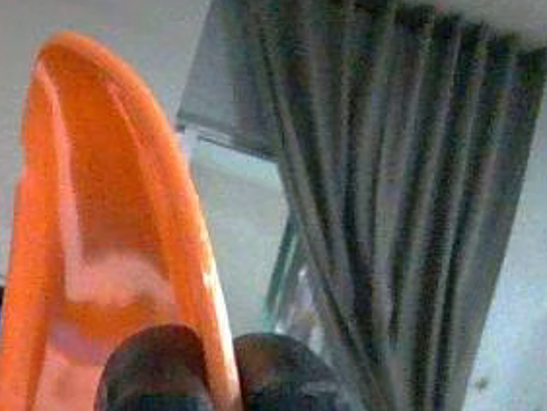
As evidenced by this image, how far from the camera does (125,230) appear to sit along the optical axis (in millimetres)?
155

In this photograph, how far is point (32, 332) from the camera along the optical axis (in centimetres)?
18.2

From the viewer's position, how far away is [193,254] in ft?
0.310

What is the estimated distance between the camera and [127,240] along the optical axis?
6.08 inches

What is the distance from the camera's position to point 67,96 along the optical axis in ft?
0.541

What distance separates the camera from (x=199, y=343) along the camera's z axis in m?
0.084
